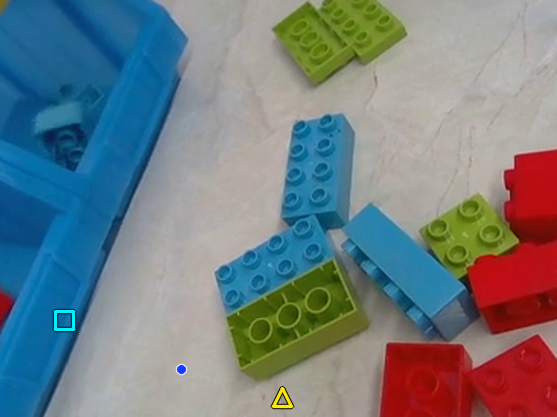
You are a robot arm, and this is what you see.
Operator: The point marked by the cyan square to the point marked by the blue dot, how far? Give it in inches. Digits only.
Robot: 3
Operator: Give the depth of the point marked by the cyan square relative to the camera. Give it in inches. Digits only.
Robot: 14
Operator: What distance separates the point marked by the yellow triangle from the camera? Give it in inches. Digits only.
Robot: 11
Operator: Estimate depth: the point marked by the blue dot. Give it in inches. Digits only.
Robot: 13
